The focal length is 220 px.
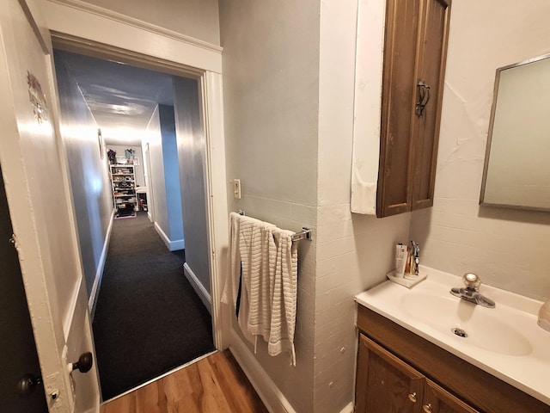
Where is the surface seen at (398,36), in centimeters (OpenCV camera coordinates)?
(45, -62, 80)

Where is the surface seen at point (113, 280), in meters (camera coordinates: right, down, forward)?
(-2.05, 0.94, 2.81)

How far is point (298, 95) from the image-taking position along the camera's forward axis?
0.89m

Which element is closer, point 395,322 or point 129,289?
point 395,322

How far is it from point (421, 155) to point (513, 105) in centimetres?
38

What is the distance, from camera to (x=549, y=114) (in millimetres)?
854

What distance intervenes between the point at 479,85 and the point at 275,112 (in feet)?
3.06

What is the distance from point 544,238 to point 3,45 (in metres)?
1.71

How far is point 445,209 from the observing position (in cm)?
116

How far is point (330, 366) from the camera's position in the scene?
3.47ft

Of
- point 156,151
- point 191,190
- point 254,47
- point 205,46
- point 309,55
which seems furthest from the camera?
point 156,151

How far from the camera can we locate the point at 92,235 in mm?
2664

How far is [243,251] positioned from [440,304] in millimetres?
998

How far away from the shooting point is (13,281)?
2.02ft

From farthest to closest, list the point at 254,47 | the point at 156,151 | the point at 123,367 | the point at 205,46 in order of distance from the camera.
the point at 156,151 → the point at 123,367 → the point at 205,46 → the point at 254,47

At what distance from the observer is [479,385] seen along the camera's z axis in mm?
722

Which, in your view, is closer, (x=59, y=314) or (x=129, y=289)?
(x=59, y=314)

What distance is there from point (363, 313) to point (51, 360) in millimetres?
1117

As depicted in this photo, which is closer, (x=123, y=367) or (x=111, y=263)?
(x=123, y=367)

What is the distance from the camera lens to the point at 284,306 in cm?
98

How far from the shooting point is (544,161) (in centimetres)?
88

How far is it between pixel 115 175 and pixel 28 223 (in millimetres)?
8703

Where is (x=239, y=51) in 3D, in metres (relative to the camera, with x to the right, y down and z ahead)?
(-0.19, -0.85, 1.21)
